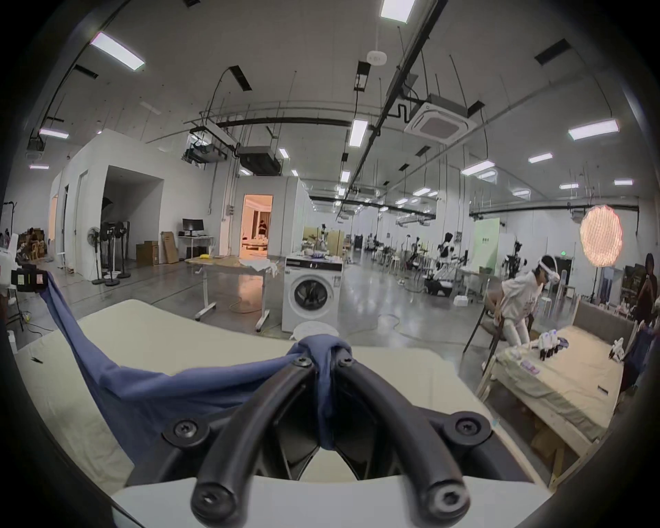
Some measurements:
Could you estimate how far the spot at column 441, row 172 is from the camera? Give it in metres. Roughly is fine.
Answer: Roughly 6.01 metres.
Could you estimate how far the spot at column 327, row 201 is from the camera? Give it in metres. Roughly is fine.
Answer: Roughly 8.02 metres.
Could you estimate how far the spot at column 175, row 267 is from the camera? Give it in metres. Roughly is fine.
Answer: Roughly 4.03 metres.
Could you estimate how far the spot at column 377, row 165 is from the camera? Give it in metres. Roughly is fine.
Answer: Roughly 8.41 metres.
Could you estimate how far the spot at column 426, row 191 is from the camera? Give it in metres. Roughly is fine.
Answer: Roughly 7.19 metres.
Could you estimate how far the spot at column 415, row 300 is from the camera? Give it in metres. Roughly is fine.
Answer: Roughly 3.78 metres.
